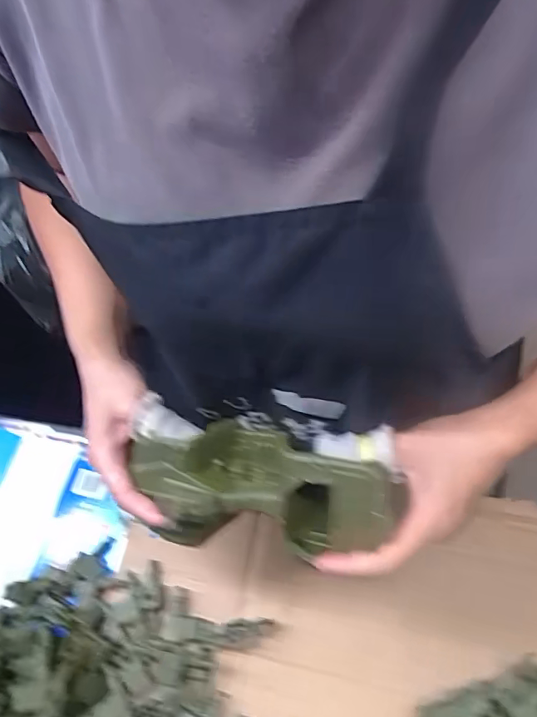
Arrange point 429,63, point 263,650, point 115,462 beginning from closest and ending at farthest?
point 429,63
point 115,462
point 263,650

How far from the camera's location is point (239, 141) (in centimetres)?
19.5

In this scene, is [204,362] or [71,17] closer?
[71,17]

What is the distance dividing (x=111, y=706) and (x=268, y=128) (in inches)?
18.10

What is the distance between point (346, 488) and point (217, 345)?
10.9cm

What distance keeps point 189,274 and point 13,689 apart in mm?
379

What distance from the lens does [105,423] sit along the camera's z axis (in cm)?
33.9

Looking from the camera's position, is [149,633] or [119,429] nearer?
[119,429]

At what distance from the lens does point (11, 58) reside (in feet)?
0.752

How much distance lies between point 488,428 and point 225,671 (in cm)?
33.0

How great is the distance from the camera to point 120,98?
0.209 metres

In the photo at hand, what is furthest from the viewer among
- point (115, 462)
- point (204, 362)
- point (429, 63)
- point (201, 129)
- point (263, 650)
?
point (263, 650)

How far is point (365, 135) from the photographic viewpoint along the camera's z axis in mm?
178

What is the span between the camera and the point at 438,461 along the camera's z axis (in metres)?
0.286

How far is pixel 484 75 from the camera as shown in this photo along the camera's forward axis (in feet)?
0.529

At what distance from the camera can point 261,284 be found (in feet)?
0.751

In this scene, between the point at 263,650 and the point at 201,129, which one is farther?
the point at 263,650

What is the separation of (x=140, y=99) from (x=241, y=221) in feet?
0.212

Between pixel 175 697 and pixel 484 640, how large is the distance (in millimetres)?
278

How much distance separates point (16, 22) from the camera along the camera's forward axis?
0.700 ft

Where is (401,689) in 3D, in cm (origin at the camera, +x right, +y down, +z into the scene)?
(12.0, 29.8, 44.3)

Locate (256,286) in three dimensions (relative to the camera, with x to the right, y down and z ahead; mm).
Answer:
(-6, -34, 230)

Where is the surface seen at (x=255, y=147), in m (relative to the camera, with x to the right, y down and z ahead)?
(-0.005, -0.083, 0.194)
